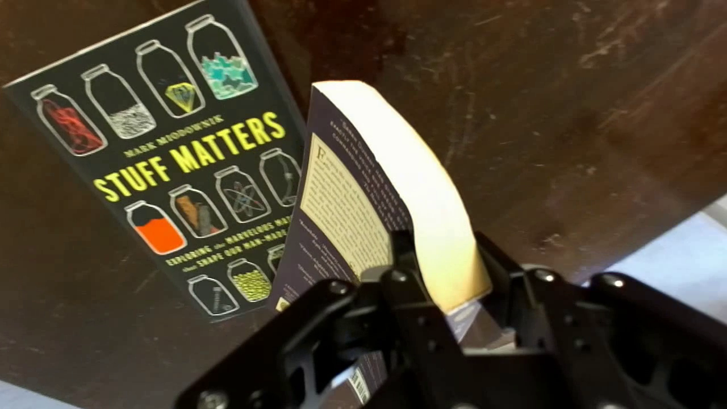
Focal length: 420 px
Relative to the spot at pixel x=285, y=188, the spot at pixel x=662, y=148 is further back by 5 cm.
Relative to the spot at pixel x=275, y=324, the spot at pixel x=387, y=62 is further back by 17 cm.
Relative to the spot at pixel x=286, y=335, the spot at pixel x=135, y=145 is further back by 17 cm.
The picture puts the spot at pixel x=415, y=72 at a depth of 29 cm.
